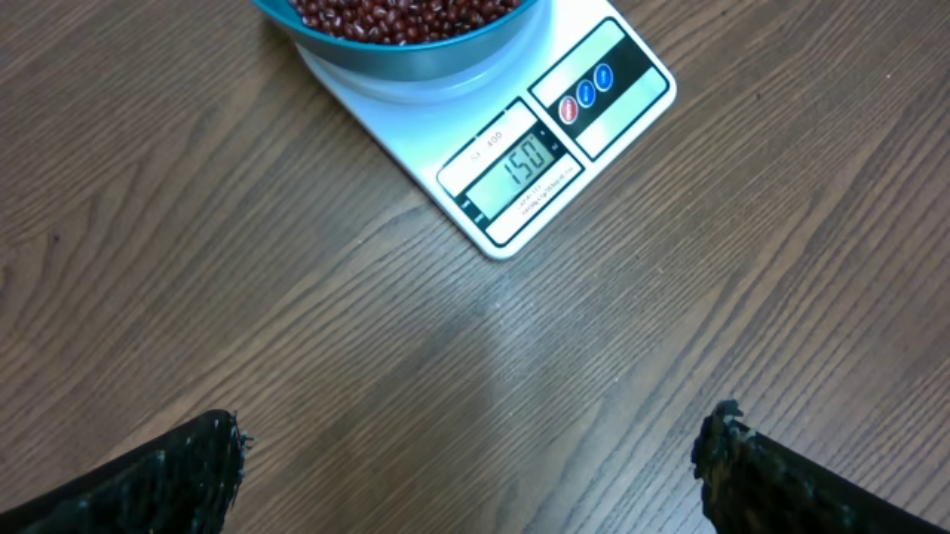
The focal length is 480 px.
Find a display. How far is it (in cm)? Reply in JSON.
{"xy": [526, 160], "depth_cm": 26.9}
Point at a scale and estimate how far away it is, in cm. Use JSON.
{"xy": [502, 132], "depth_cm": 26.7}
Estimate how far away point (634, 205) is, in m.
0.287
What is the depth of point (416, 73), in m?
0.220
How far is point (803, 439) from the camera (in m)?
0.276
